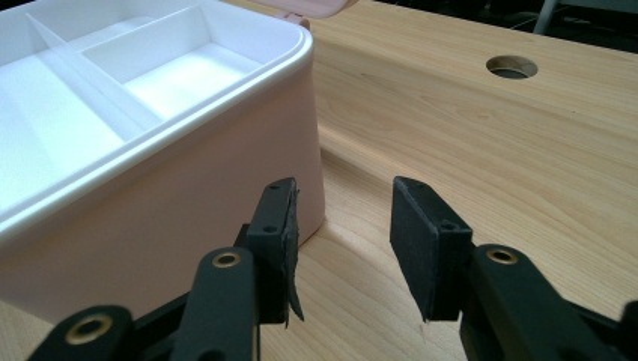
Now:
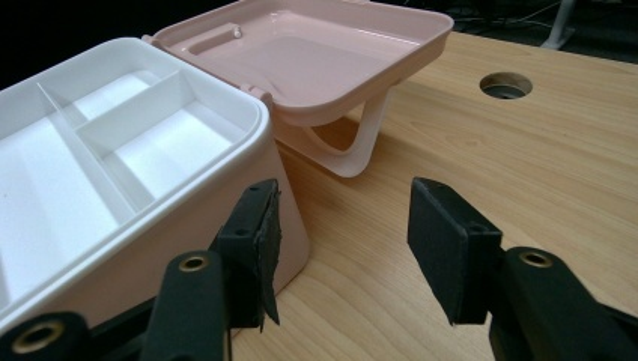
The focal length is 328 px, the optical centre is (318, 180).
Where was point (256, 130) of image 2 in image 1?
[297, 51]
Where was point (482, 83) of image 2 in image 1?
[488, 64]
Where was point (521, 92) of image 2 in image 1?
[525, 74]
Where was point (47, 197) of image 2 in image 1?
[40, 128]
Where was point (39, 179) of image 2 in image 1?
[29, 112]
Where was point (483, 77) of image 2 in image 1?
[489, 59]
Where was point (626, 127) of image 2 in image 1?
[631, 106]
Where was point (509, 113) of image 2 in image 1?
[517, 91]
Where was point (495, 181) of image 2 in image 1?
[509, 151]
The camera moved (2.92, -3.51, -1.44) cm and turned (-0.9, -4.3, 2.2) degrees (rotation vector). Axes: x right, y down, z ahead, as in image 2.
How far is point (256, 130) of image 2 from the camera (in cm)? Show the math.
In image 1: (297, 51)
Lens distortion: small
With the camera's turn undone = (297, 51) rotated by (0.9, 4.3, -2.2) degrees = (317, 46)
Parallax in y = 46 - 130 = -84 px
Pixels from centre = 46 - 180 = -134 px
Depth = (focal length × move down - pixels from centre × move ahead) / parallax = (328 × (-3.51) - (-134) × (-1.44)) / (-84) = (-1151.28 - 192.96) / (-84) = -1344.24 / (-84) = 16.0 cm
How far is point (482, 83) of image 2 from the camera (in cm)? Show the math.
In image 1: (488, 64)
Lens distortion: small
With the camera's turn undone = (488, 64) rotated by (0.9, 4.3, -2.2) degrees = (517, 46)
Parallax in y = 46 - 83 = -37 px
Pixels from centre = 46 - 180 = -134 px
Depth = (focal length × move down - pixels from centre × move ahead) / parallax = (328 × (-3.51) - (-134) × (-1.44)) / (-37) = (-1151.28 - 192.96) / (-37) = -1344.24 / (-37) = 36.3 cm
